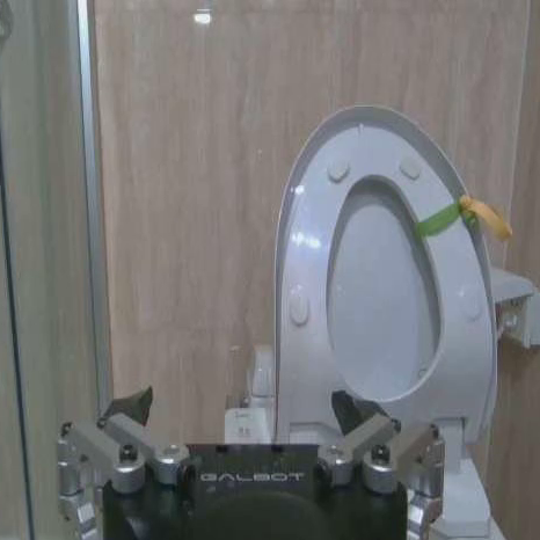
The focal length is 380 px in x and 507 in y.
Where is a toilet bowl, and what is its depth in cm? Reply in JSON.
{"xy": [385, 319], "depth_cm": 72.4}
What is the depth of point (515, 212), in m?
0.983
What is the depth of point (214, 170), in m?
0.974
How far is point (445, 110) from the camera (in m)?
0.959
